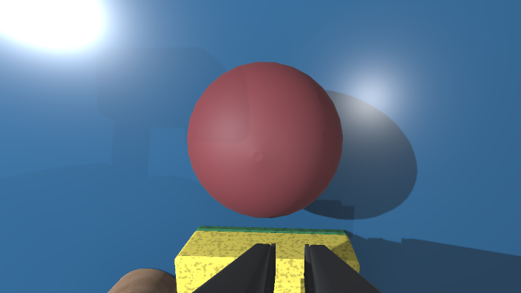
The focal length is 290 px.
How far should the hand move laterally to line up with the surface at <92, 92>? A rough figure will do. 4 inches left
Which is closer to the gripper's jaws: the surface at <175, 58>, or the ball at <264, 140>? the ball at <264, 140>
What's the remaining forward stroke to the surface at <92, 92>? A rough figure will do. 2 inches
